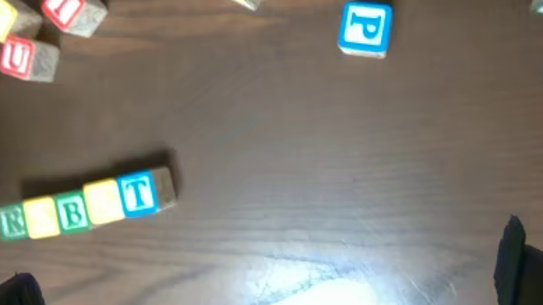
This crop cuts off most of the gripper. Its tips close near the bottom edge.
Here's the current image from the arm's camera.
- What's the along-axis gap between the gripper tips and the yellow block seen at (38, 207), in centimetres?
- ~23.0 centimetres
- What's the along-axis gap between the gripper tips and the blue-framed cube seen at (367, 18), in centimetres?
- ~21.8 centimetres
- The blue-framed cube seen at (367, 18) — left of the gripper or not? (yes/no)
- no
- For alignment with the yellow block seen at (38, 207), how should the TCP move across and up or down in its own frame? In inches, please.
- 7.0 inches left, then 5.3 inches down
